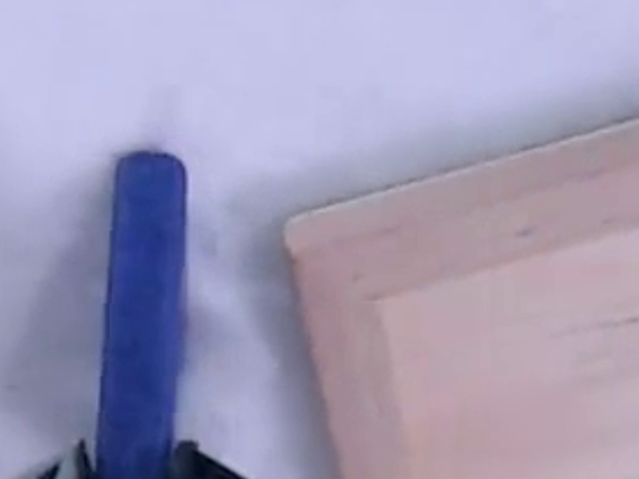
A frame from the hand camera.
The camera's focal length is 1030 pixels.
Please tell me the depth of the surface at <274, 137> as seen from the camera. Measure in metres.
Approximately 0.128 m.
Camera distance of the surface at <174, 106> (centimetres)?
I'd say 12.4 cm.
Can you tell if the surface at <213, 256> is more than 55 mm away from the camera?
yes
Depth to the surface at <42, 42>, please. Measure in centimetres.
Depth: 11.7 cm.
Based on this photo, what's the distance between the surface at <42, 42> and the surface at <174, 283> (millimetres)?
roughly 32 mm
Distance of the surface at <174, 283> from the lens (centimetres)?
Looks like 12.2 cm.
